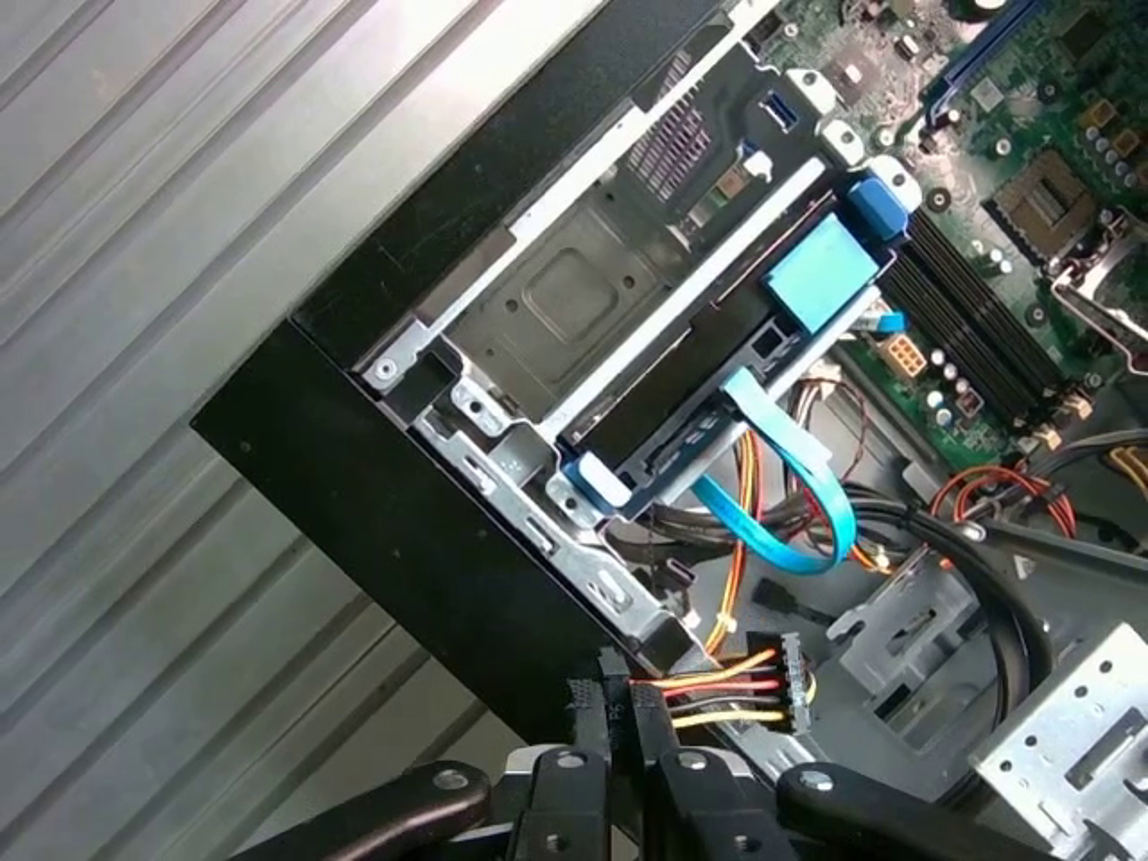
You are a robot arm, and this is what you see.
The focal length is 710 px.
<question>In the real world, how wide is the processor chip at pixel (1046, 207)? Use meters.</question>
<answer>About 0.042 m across.</answer>
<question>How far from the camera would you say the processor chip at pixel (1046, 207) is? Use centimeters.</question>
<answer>The depth is 34.0 cm.</answer>
